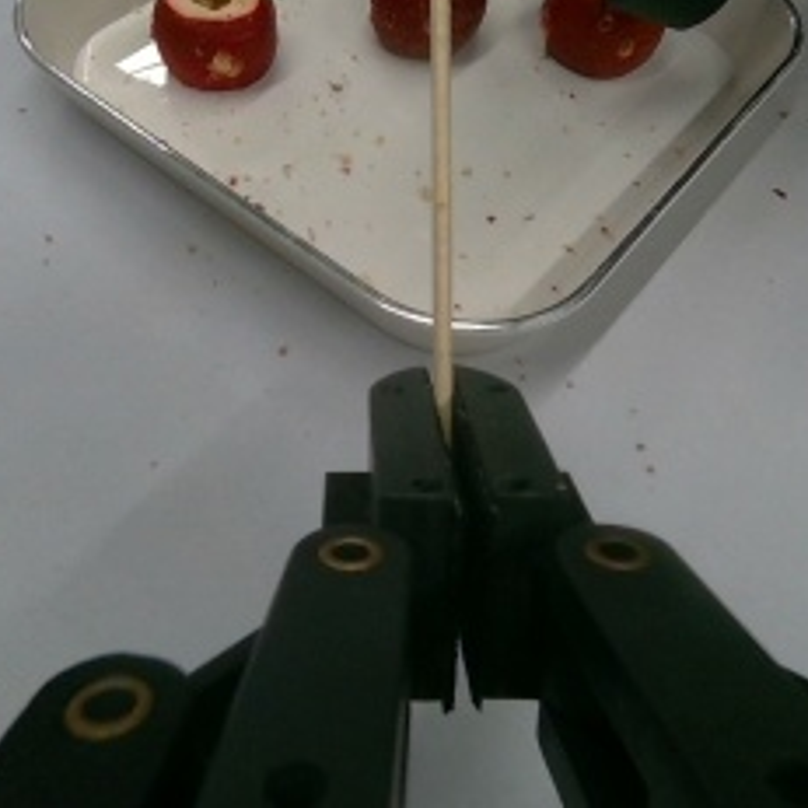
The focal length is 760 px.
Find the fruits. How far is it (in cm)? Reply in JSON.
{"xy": [211, 26], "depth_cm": 17.0}
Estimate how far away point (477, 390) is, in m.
0.092
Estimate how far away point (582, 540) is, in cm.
6.8
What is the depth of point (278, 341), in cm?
15.2
